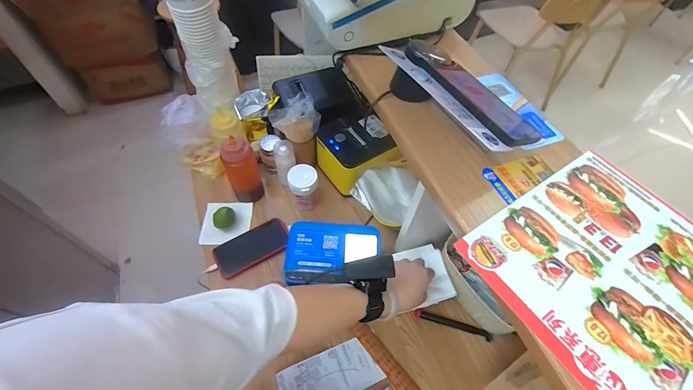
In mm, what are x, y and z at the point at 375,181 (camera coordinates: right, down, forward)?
(63, -30, 704)

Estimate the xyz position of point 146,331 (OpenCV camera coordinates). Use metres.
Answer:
(-0.135, 0.092, 0.216)

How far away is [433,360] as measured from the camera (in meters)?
0.566

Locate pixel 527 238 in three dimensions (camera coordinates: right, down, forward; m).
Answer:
(0.214, 0.051, 0.379)

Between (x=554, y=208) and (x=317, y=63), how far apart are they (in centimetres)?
81.4

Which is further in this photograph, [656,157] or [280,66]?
[656,157]

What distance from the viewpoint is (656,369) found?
0.306 meters

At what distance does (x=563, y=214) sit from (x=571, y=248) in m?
0.048

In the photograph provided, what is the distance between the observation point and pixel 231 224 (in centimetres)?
70.0

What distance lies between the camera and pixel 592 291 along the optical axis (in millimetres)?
345

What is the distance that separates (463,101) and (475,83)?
0.159 feet

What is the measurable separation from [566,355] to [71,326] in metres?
0.402

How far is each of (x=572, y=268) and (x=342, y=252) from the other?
0.350 m

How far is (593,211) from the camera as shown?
1.328ft

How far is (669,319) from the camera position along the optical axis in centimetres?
33.2

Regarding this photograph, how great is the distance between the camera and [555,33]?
7.118 ft

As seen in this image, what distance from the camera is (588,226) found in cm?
39.1

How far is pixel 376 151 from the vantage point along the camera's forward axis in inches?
28.26

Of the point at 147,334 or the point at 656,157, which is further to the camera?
the point at 656,157

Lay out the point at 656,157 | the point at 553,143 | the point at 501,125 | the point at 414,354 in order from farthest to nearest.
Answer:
the point at 656,157, the point at 414,354, the point at 553,143, the point at 501,125

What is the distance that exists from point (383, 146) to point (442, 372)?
458 mm

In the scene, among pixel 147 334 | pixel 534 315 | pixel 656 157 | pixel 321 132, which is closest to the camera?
pixel 147 334

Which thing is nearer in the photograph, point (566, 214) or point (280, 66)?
point (566, 214)
